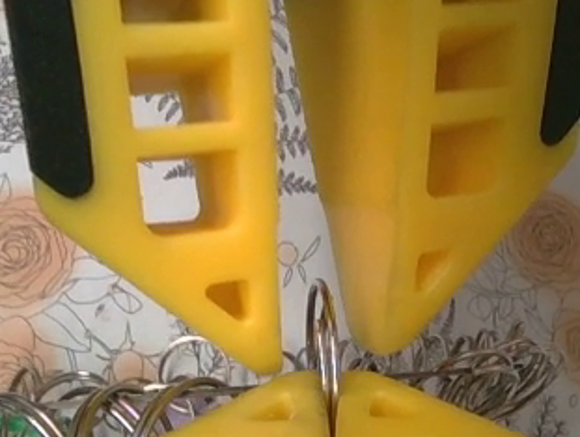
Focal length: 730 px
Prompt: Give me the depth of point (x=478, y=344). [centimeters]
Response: Roughly 26.3 centimeters.

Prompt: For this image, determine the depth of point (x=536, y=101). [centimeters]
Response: 9.1 centimeters.

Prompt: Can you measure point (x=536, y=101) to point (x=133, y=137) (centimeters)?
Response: Somewhere around 5.1 centimeters.

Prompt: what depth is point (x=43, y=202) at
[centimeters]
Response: It's about 7.7 centimeters away.

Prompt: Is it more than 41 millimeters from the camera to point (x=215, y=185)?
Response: yes

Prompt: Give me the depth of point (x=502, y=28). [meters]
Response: Roughly 0.087 meters.

